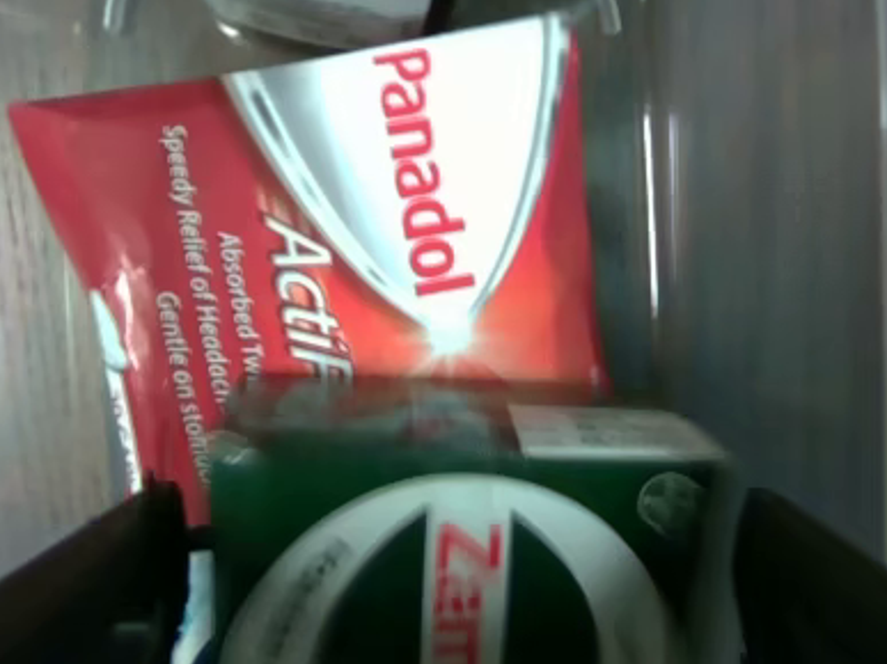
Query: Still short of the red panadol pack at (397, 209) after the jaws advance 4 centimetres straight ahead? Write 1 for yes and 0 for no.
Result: 0
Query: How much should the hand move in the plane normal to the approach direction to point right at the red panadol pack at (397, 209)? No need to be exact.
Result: 1 centimetre to the left, 4 centimetres up.
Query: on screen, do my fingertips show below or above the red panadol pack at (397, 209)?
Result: In the 2D image, the fingertips are below the red panadol pack at (397, 209).
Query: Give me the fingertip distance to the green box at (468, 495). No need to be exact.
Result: About 2 centimetres.
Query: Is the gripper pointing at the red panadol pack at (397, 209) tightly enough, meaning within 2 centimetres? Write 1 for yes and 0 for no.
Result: 0
